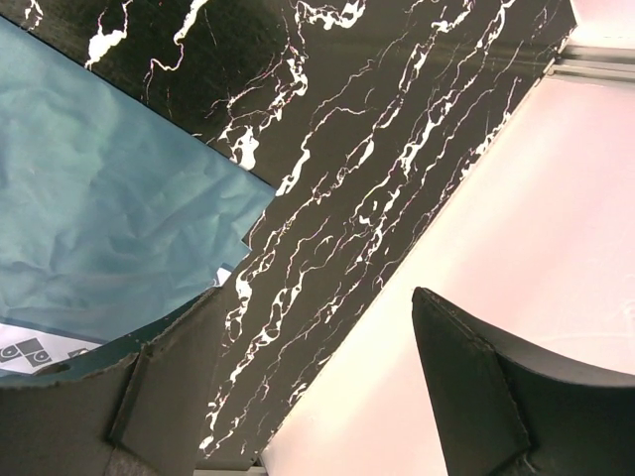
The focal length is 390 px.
Between the surface at column 44, row 50 and the surface at column 501, row 347, what's closest to the camera?

surface at column 501, row 347

Between the surface at column 73, row 90 and the surface at column 440, row 210, what's closest to the camera?

surface at column 73, row 90

Between the surface at column 260, row 345 and the surface at column 92, row 97, what's closest to the camera?

surface at column 92, row 97

